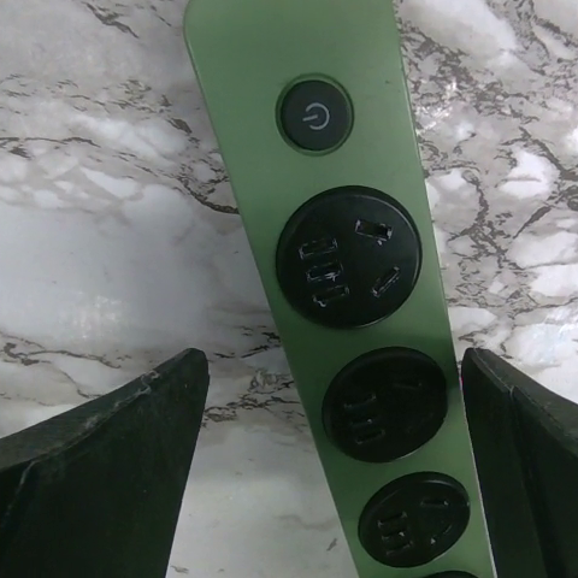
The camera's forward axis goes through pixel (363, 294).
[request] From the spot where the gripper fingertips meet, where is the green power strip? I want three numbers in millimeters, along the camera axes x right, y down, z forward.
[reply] (-6, -68, -38)
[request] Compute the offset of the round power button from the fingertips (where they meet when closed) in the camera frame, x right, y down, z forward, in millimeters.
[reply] (-4, -60, -35)
